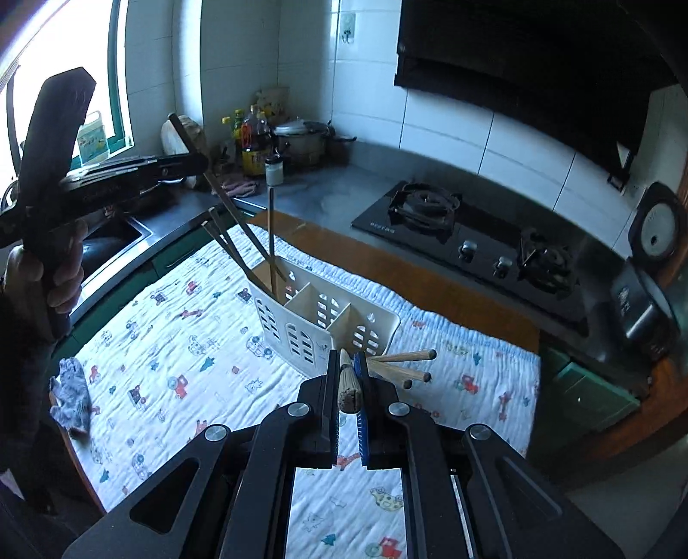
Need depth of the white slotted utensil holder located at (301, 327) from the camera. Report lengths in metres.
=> about 0.295 m
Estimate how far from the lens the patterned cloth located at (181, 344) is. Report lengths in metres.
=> about 0.397 m
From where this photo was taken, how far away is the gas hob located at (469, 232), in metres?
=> about 0.739 m
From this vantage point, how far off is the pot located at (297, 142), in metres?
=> about 0.904 m
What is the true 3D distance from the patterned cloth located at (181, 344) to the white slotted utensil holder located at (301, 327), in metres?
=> about 0.263 m
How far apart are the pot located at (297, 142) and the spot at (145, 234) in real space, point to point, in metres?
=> about 0.650 m
